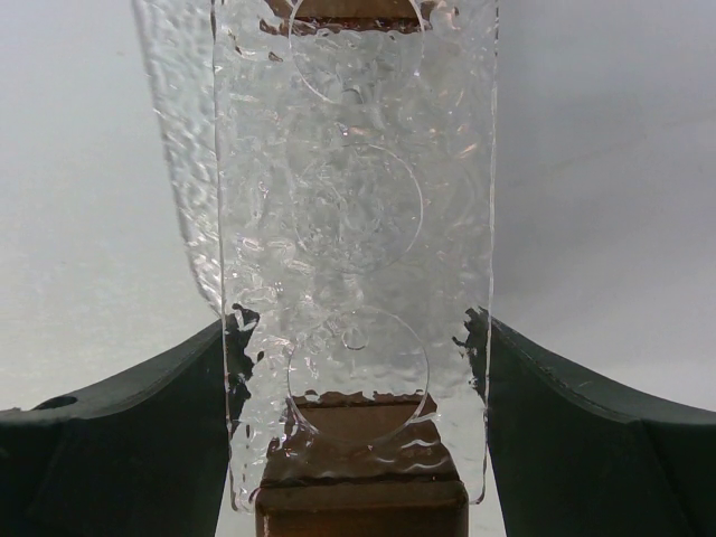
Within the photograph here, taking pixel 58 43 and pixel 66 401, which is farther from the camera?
pixel 58 43

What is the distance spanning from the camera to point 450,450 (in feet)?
0.397

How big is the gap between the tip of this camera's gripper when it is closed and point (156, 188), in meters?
0.125

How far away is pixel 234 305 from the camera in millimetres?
117

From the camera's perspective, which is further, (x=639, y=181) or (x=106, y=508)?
(x=639, y=181)

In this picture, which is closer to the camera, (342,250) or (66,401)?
(66,401)

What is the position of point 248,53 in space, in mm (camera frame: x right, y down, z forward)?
(-29, -56, 111)

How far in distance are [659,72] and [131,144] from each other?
243 mm

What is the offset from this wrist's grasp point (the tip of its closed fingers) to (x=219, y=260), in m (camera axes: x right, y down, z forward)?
(-0.068, -0.022, 0.061)

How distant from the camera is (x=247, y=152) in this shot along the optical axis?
11.3 cm

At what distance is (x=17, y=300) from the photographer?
0.714 ft

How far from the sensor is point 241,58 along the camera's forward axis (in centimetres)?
11.2

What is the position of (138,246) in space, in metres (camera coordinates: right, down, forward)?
(-0.109, -0.012, 0.211)

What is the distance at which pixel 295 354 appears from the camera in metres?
0.117

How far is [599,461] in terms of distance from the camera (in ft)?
0.218

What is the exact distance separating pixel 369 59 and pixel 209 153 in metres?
0.116

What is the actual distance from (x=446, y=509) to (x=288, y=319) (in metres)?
0.067

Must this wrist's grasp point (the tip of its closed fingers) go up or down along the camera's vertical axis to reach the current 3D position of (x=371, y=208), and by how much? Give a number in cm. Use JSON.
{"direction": "up", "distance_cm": 3.3}

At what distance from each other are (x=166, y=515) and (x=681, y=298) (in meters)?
0.237

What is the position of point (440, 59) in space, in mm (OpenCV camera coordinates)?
(20, -55, 114)

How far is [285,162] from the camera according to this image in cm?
11.4

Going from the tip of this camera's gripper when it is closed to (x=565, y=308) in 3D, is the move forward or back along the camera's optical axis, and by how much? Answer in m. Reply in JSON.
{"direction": "forward", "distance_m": 0.065}

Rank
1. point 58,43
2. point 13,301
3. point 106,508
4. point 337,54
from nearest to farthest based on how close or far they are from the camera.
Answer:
point 106,508, point 337,54, point 58,43, point 13,301

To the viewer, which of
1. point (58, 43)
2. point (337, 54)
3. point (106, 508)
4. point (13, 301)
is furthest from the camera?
point (13, 301)

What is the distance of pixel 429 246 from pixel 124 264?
0.165 m

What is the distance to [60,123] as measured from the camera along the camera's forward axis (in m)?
0.201

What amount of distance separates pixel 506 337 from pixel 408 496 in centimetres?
5.0
